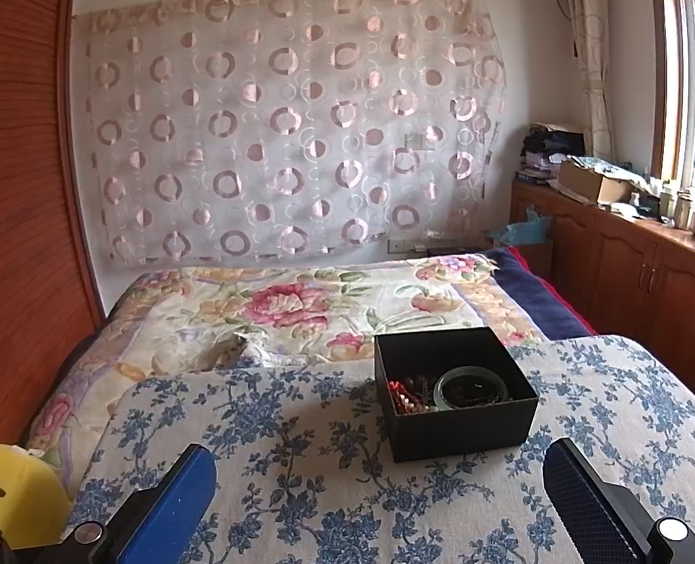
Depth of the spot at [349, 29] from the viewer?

About 185 centimetres.

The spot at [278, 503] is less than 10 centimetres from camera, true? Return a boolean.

False

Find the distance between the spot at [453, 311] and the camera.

About 121 centimetres.

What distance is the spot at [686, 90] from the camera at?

About 135 centimetres.

